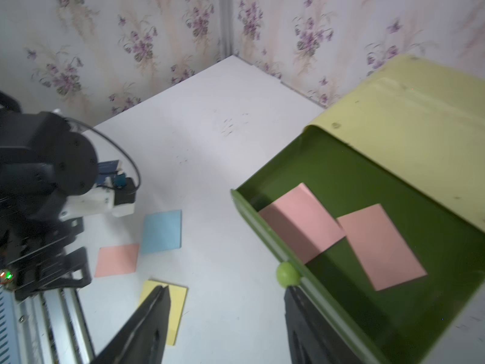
Find which of the light blue sticky note at (161, 238) and the pink sticky note at (389, 262) is closer to the robot's fingertips.
the pink sticky note

